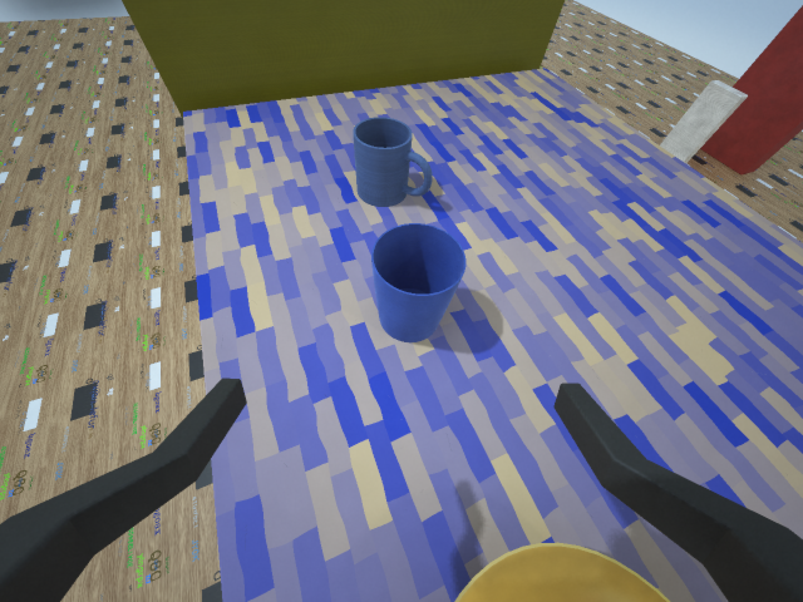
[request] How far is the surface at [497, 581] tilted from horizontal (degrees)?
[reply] 48
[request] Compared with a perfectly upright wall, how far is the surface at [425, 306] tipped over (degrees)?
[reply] 3
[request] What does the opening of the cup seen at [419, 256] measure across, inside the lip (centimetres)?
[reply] 7
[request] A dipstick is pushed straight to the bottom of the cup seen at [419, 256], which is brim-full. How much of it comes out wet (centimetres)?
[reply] 8
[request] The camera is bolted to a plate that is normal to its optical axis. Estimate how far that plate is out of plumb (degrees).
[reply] 57
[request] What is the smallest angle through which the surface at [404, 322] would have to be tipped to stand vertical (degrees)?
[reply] 4
